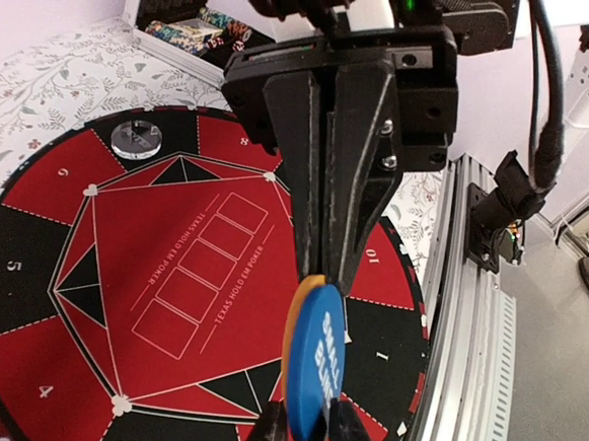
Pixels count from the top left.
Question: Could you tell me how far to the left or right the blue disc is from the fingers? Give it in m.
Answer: 0.002 meters to the right

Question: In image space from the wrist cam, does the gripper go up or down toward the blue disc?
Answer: up

